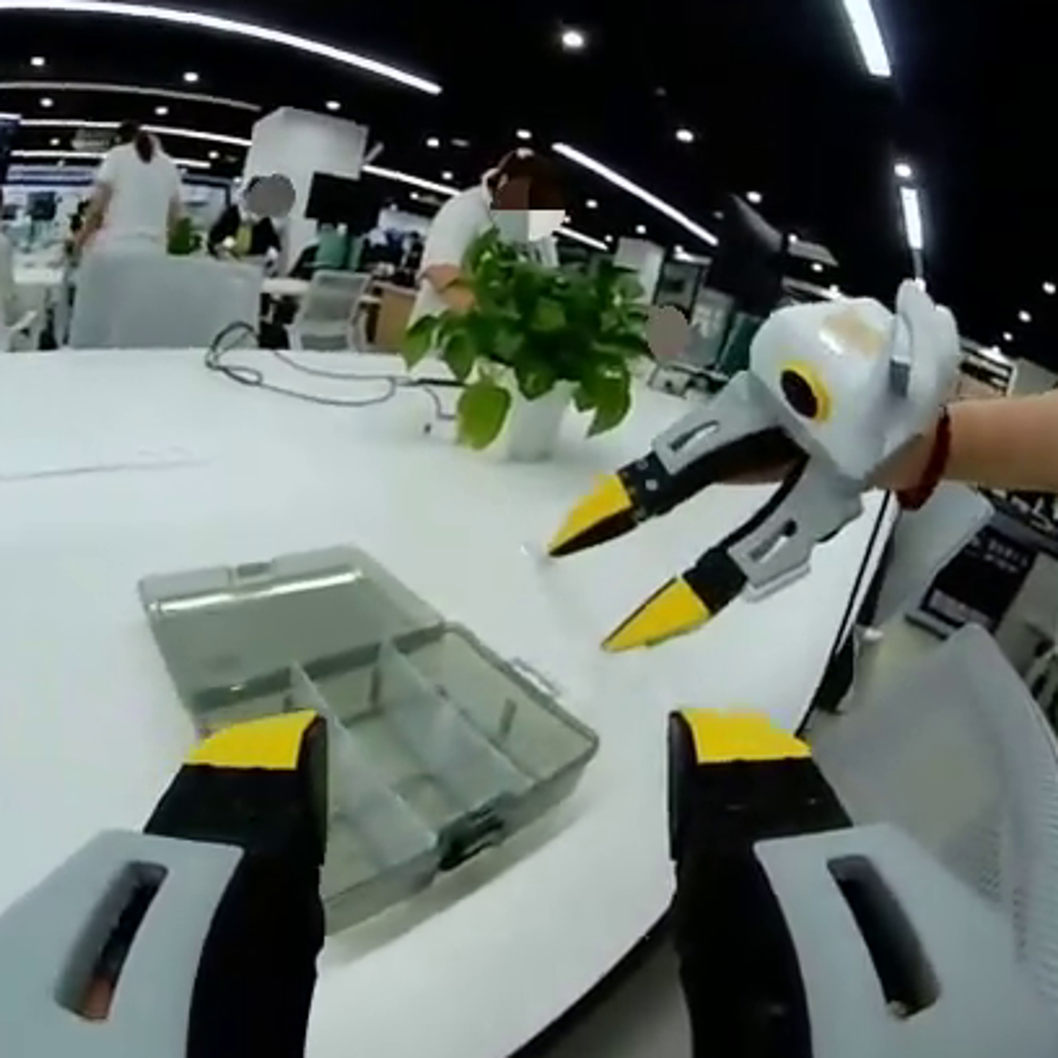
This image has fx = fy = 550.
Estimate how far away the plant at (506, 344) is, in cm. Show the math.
Actual size ≈ 29.9 cm
Endpoints: (416, 322), (630, 376)
Apparent size = √((630 - 416)² + (376 - 322)²) = 221 px
Depth = focal length × actual size / apparent size = 550 × 29.9 / 221 = 74.4 cm
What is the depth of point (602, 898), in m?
0.195
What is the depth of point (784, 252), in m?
1.890
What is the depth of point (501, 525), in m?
0.564
